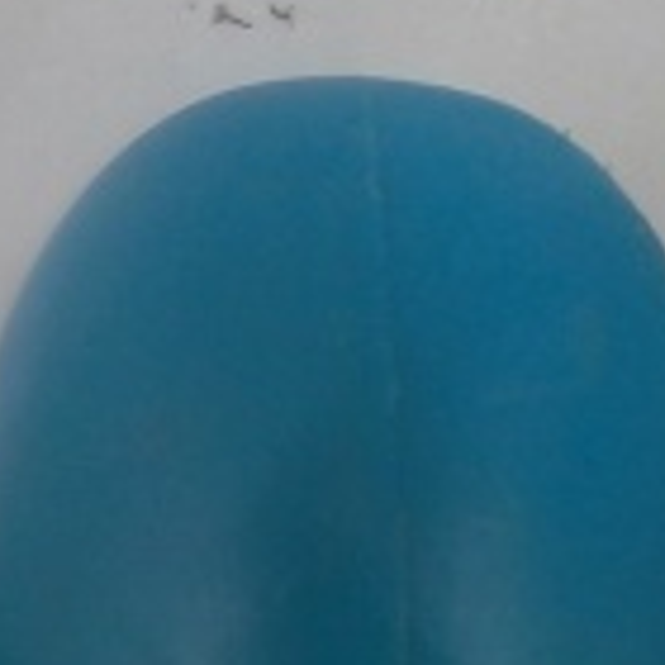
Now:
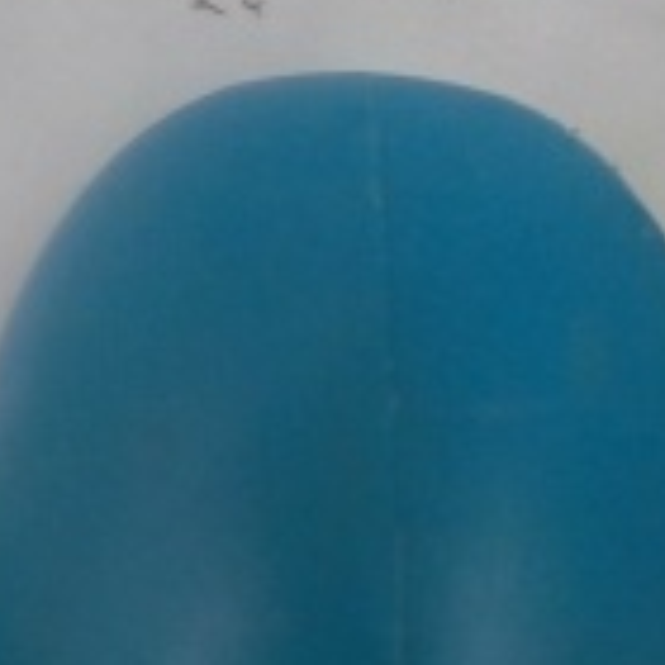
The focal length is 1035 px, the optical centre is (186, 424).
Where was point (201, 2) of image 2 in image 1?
[222, 15]
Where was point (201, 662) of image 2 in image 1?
moved
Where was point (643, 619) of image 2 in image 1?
on the gripper
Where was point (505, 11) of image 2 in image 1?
out of view
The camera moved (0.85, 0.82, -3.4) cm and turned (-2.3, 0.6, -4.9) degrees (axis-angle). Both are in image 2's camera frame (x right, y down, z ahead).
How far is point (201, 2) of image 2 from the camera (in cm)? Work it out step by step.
Same point in image 1: (222, 15)
Lens distortion: small
Corrected for the turn = (222, 15) rotated by (2.3, -0.6, 4.9) degrees = (249, -29)
Shift in x = 249 - 201 = 48 px
Pixels from centre = 249 - 186 = 63 px
Depth = (focal length * move right - pixels from centre * move ahead) / shift = (1035 * 0.85 - 63 * (-3.4)) / 48 = (879.75 - (-214.2)) / 48 = 1093.95 / 48 = 22.8 cm
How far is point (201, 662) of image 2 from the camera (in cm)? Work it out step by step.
Same point in image 1: it moved, so can't triangulate
Depth ≈ 6.6 cm
